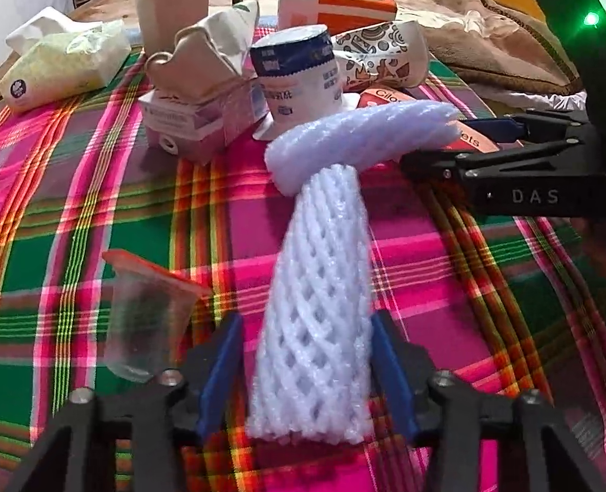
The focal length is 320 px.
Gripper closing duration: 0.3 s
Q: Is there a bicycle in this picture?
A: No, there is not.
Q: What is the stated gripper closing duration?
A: The stated gripper closing duration is 0.3 s.
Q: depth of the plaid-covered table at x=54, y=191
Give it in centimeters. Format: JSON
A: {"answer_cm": 15.5}
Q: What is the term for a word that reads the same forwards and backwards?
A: Such a word is called a palindrome.
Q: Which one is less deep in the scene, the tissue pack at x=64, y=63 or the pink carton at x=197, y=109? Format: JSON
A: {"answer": "pink carton"}
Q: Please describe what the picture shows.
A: Black gripper fingers are positioned around white foam netting on a colourful plaid cloth, with a translucent container, cartons and other packaging nearby.
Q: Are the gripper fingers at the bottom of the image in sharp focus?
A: No, the gripper fingers at the bottom appear blurred.
